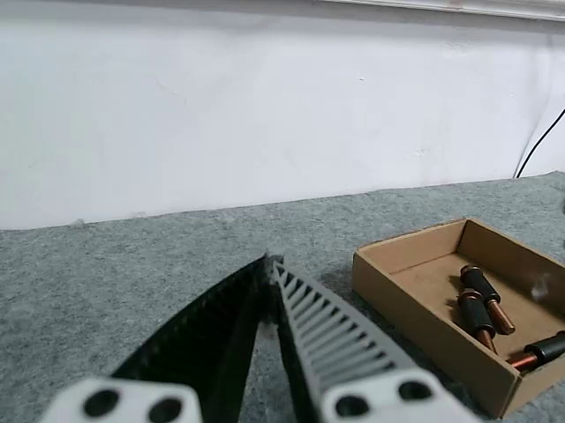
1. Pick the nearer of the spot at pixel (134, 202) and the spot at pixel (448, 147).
the spot at pixel (134, 202)
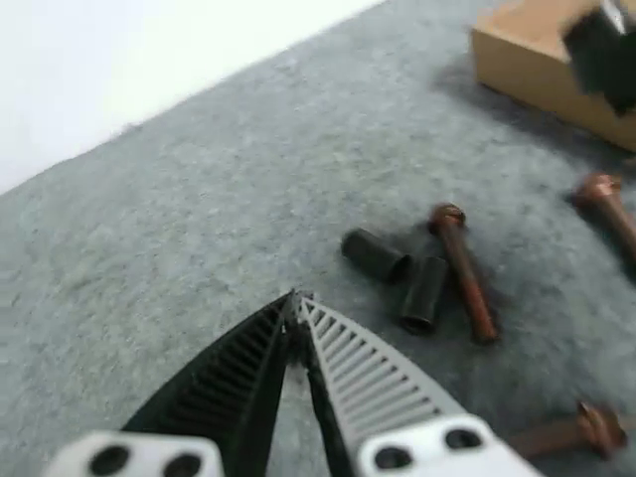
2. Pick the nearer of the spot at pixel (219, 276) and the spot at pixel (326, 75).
the spot at pixel (219, 276)
